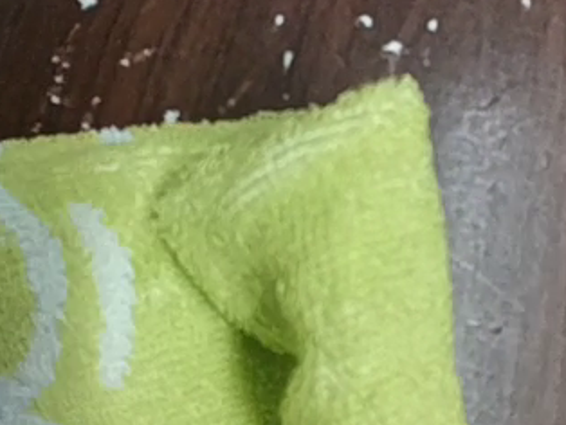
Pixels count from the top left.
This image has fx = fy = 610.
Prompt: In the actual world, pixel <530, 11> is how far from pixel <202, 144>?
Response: about 7.3 cm

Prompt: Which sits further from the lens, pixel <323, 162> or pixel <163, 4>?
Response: pixel <163, 4>

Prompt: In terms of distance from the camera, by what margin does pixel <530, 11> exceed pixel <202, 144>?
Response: about 2.1 cm

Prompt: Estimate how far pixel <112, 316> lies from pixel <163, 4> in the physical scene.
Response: about 5.7 cm

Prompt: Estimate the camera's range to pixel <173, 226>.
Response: about 8.6 cm

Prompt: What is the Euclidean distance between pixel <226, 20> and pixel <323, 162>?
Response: about 4.7 cm

